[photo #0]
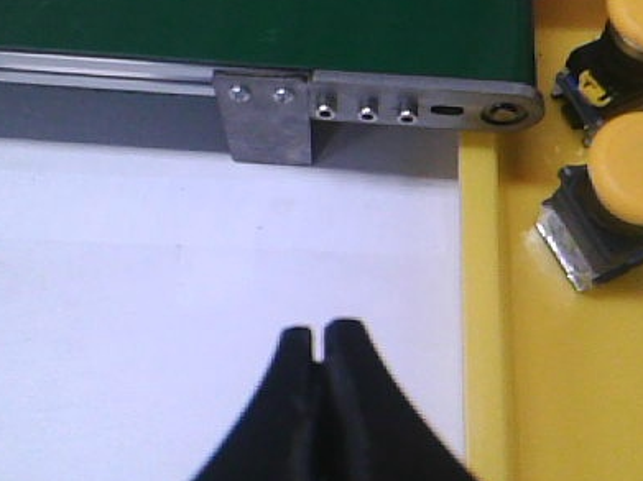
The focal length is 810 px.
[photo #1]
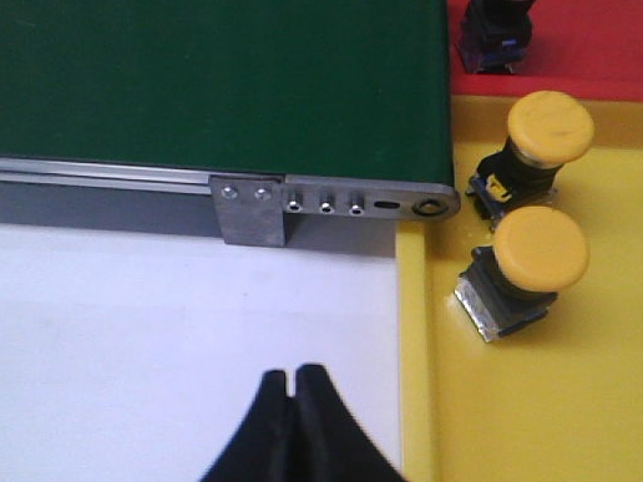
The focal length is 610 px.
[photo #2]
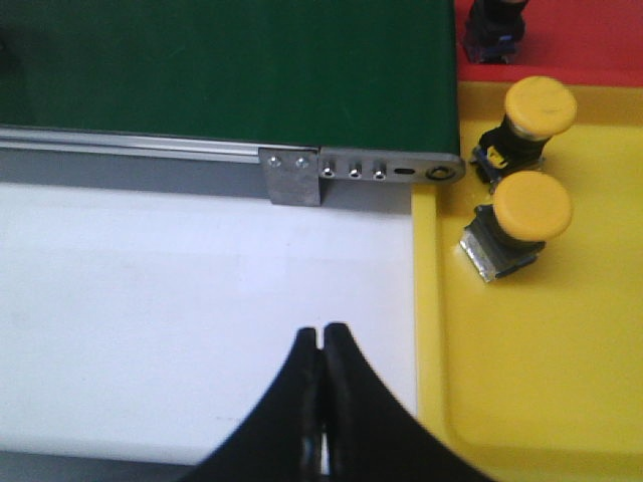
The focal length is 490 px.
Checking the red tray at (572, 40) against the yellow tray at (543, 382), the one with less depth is the yellow tray.
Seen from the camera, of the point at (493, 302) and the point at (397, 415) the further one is the point at (493, 302).
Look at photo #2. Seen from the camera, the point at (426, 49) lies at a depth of 29.7 centimeters.
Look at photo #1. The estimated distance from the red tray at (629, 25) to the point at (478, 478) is 30.4 centimeters.
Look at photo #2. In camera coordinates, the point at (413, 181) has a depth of 28.4 centimeters.
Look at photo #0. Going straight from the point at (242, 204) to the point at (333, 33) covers 8.7 centimeters.
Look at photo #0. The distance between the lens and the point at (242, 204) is 33.0 centimeters.
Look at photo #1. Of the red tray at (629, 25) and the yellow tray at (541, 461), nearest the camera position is the yellow tray.
